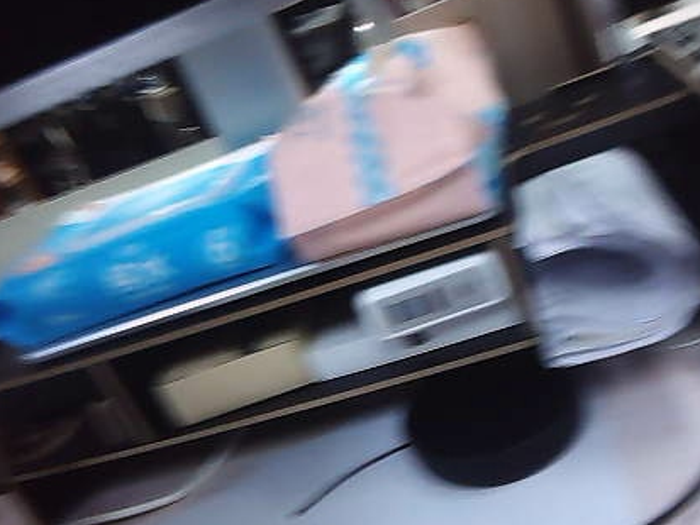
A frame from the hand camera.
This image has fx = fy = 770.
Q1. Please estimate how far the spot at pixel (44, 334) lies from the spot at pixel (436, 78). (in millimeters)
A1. about 272 millimeters

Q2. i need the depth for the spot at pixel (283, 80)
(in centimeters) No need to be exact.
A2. about 53 centimeters

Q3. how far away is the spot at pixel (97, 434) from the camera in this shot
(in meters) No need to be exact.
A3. about 0.48 meters

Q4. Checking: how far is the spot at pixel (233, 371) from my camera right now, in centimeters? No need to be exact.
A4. about 45 centimeters

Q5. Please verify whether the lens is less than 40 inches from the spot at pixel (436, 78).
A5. yes

